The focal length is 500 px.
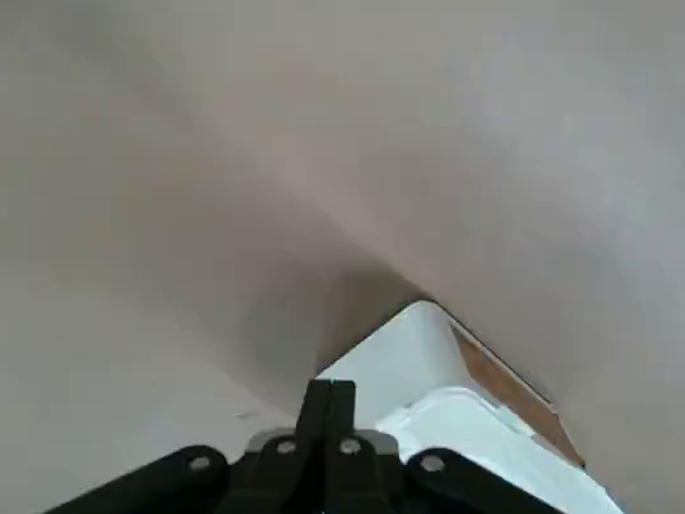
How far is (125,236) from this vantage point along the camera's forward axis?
356 millimetres

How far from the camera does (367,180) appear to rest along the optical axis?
0.339 m

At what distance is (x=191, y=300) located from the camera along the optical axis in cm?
38.6

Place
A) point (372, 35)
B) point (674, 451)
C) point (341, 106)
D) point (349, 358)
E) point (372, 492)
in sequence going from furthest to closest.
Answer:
point (674, 451), point (349, 358), point (341, 106), point (372, 35), point (372, 492)

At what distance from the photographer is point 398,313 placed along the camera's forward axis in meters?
0.398

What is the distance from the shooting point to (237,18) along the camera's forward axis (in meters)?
0.285

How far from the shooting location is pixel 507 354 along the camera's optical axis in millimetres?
426

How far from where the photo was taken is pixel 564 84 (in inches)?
12.13

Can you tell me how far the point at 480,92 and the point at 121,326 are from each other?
1.039 ft

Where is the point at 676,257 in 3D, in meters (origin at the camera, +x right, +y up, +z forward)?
(0.261, 0.000, 0.378)

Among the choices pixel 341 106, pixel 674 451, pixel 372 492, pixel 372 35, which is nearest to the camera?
pixel 372 492

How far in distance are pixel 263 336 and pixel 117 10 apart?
24.7cm

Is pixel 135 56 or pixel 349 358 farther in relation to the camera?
pixel 349 358

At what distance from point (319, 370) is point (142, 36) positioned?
0.921 ft

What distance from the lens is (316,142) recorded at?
12.76 inches

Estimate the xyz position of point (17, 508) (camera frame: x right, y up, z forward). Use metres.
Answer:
(-0.323, -0.250, 0.510)

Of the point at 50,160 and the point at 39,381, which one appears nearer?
the point at 50,160

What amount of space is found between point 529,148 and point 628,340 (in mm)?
210

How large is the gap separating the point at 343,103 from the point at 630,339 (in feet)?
1.044

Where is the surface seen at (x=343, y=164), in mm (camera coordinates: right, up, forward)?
(1, 62, 333)

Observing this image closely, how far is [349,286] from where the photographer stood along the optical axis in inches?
15.11

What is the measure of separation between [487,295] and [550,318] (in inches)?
2.45

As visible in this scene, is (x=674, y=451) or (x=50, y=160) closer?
(x=50, y=160)
